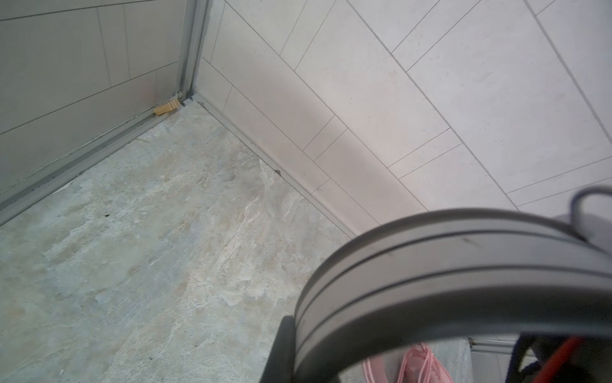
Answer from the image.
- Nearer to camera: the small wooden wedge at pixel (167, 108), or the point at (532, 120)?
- The point at (532, 120) is the nearer one.
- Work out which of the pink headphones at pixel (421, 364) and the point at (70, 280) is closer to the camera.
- The point at (70, 280), I think.
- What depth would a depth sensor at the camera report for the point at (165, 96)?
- That's 49.6 centimeters.
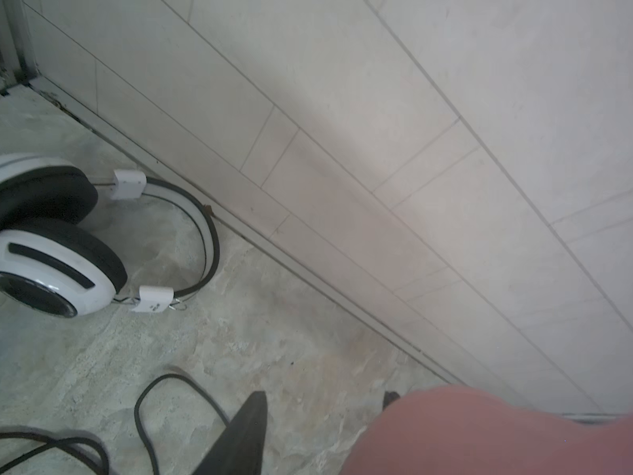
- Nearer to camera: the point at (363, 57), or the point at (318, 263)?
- The point at (363, 57) is the nearer one.
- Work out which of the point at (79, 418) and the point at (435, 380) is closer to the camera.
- The point at (79, 418), I think.
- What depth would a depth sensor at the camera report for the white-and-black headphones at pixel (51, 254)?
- That's 22.9 centimeters.
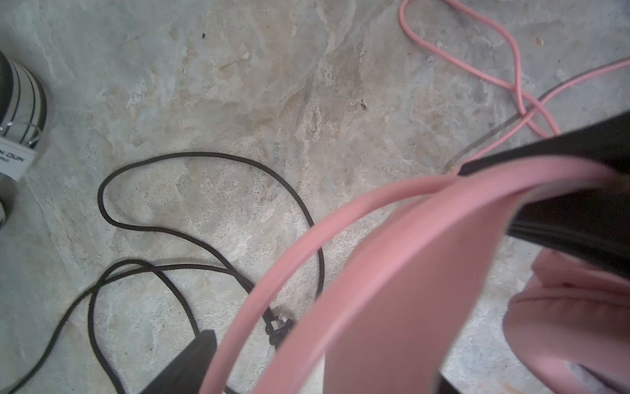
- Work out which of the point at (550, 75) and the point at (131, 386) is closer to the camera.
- The point at (131, 386), I think.
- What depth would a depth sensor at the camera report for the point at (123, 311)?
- That's 21.6 centimeters.
